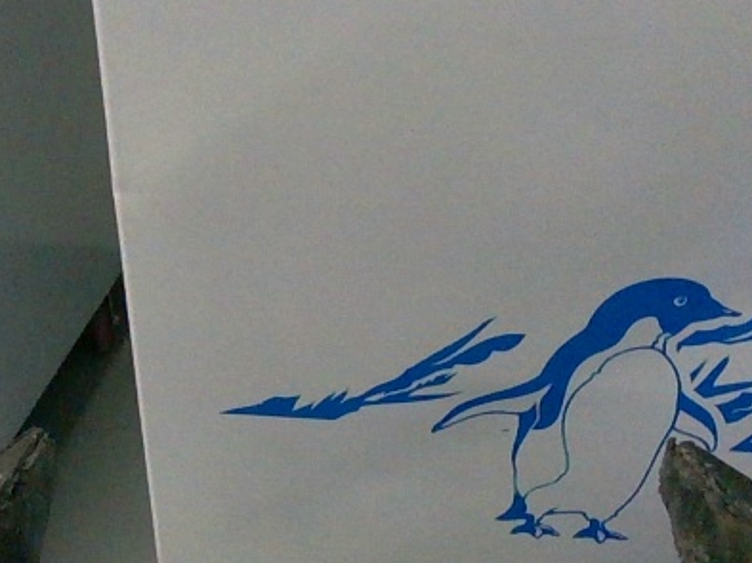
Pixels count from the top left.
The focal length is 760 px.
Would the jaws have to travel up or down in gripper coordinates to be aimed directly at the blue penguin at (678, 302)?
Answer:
It's down.
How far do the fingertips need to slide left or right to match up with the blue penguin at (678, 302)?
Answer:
12.2 cm right.
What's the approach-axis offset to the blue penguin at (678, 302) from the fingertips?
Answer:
I'd say 14.3 cm.
